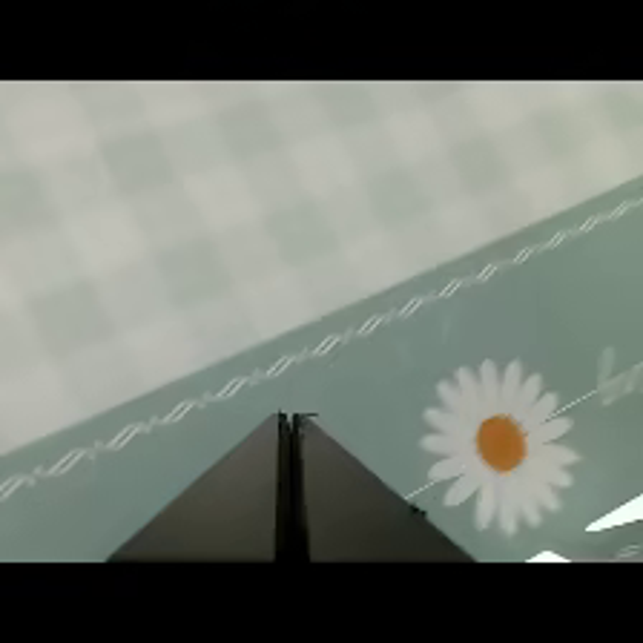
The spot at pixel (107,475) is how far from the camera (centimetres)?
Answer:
38.0 centimeters
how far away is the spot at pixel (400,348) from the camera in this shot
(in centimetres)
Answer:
44.4 centimeters
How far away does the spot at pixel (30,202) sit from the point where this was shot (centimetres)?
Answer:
38.5 centimeters
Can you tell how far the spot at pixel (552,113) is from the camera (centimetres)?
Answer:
51.0 centimeters
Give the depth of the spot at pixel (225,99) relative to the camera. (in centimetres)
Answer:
42.8 centimeters
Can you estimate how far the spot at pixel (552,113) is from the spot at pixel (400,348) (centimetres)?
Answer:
22.2 centimeters
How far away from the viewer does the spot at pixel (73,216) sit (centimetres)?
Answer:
39.3 centimeters
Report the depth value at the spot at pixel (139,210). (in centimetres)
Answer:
40.5 centimeters
